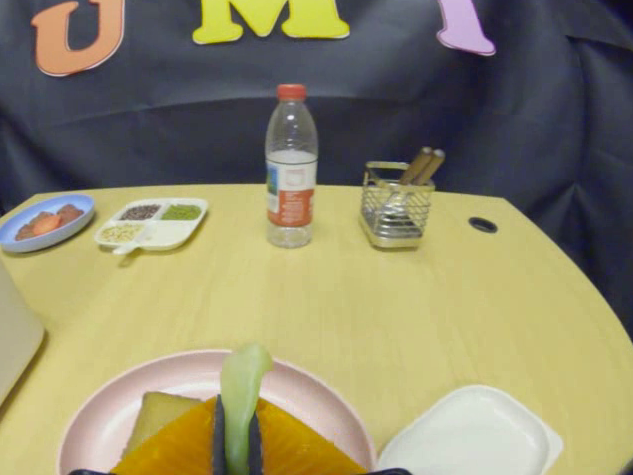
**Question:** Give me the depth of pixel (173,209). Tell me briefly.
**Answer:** Maybe 0.497 m.

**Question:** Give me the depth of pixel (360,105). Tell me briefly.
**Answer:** Maybe 0.682 m.

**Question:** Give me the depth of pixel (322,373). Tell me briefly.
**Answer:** Maybe 0.242 m.

